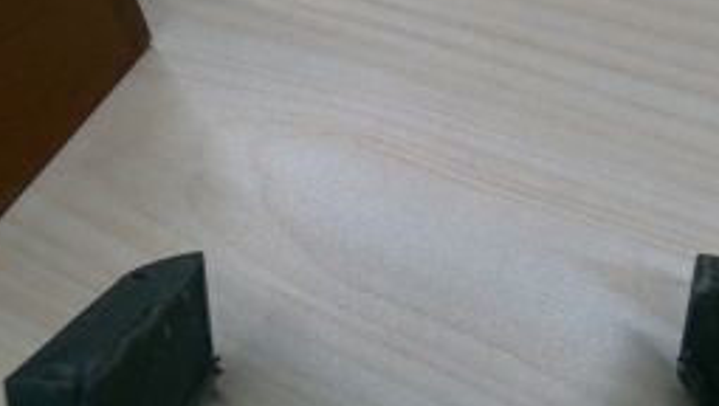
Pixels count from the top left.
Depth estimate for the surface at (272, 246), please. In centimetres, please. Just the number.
11.5
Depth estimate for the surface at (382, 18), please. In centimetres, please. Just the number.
14.8
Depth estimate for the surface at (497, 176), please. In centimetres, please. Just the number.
12.1
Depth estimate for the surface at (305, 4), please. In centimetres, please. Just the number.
15.2
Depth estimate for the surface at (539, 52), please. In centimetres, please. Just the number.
13.9
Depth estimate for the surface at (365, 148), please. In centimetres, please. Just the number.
12.7
